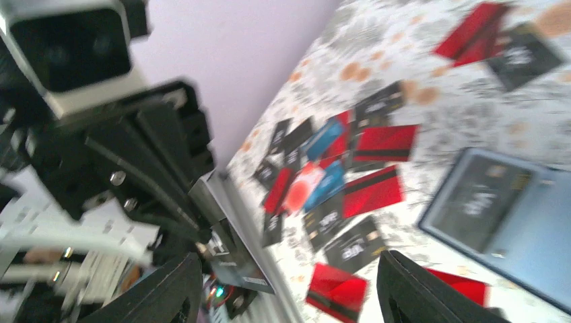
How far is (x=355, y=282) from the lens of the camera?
0.336 meters

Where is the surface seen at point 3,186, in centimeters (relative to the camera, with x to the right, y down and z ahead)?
(-38.8, 3.0, 39.2)

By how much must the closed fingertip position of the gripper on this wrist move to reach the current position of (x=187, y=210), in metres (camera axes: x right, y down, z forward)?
(-0.048, -0.012, 0.038)

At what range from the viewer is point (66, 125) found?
147 mm

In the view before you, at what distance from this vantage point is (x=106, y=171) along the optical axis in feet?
0.504

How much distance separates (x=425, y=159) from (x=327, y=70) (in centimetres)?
32.3

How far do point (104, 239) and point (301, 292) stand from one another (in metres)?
0.288

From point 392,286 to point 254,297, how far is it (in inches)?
16.09

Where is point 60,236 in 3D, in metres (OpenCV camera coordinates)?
(-0.313, 0.100, 0.396)

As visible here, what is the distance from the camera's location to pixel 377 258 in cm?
32.9

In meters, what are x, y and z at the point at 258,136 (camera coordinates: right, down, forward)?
(-0.068, -0.064, 0.688)

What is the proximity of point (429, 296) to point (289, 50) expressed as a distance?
0.722 m

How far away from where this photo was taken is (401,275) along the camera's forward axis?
0.255ft

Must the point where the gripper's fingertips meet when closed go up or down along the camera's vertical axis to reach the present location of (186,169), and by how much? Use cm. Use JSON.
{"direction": "up", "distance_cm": 3.1}

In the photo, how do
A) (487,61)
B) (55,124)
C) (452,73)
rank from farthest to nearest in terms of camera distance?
(452,73) → (487,61) → (55,124)

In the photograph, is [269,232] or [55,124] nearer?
[55,124]

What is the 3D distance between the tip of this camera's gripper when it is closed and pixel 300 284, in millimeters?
328

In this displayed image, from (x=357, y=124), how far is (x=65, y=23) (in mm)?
389

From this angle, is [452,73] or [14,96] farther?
[452,73]

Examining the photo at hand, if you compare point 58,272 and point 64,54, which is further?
point 58,272

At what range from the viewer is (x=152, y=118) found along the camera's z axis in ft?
0.513

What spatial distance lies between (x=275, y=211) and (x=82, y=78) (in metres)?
0.399

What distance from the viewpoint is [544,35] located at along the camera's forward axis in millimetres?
304

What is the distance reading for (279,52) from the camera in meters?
0.709

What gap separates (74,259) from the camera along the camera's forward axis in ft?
3.648

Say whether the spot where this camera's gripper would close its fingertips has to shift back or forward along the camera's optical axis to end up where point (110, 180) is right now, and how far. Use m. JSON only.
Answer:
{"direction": "forward", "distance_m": 0.061}

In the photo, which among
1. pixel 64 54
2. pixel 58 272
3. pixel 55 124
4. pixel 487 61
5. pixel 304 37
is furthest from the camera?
pixel 58 272
